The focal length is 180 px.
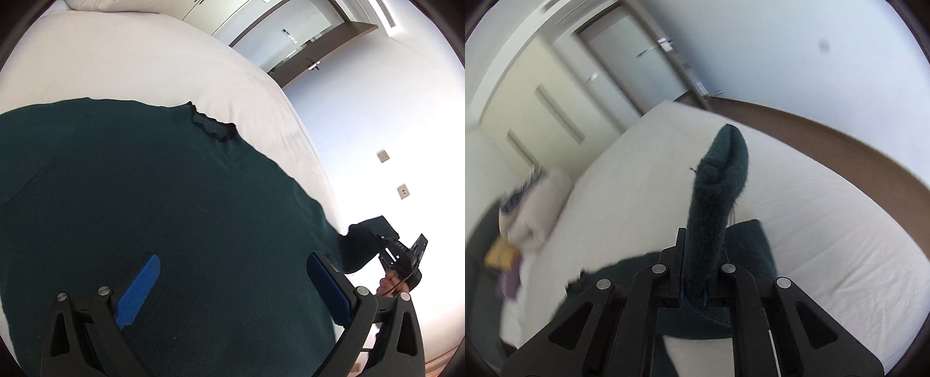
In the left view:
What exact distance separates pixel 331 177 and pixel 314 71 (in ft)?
4.48

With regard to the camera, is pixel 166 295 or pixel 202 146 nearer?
pixel 166 295

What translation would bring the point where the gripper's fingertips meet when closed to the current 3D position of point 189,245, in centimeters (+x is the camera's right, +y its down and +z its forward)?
(-4.0, 0.9, 3.4)

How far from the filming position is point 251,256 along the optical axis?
208 mm

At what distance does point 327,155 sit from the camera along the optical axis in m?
1.46

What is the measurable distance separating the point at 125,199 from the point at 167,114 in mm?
143

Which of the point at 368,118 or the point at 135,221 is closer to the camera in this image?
the point at 135,221

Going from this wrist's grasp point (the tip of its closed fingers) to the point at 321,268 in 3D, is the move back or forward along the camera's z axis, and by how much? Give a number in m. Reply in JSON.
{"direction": "back", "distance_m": 0.043}

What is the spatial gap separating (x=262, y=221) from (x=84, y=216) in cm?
21.5

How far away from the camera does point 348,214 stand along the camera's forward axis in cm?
124.1

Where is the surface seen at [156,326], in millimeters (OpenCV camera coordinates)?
(-60, 101, 106)

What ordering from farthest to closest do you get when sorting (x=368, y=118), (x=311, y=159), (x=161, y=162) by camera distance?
(x=368, y=118)
(x=311, y=159)
(x=161, y=162)

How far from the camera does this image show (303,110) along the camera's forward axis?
1.70m

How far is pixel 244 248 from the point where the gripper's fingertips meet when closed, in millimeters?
82

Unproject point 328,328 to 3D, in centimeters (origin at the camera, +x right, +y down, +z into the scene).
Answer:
(19.0, 25.2, 24.4)

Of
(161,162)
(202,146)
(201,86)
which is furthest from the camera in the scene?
(201,86)

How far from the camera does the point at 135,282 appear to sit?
0.244 ft

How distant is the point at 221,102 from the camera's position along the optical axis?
373mm

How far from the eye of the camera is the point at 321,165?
2.170 ft

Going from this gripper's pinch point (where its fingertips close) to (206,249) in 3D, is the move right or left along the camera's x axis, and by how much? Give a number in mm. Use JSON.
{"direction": "left", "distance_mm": 26}

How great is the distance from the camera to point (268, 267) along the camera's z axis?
219 mm

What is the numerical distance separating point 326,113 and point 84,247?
198.1 centimetres

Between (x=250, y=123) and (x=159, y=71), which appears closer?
(x=159, y=71)

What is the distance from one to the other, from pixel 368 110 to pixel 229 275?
6.022ft

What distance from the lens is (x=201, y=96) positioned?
32.7cm

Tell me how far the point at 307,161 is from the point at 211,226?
505 millimetres

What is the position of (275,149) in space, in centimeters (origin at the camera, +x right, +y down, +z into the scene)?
(11.1, -13.0, 43.5)
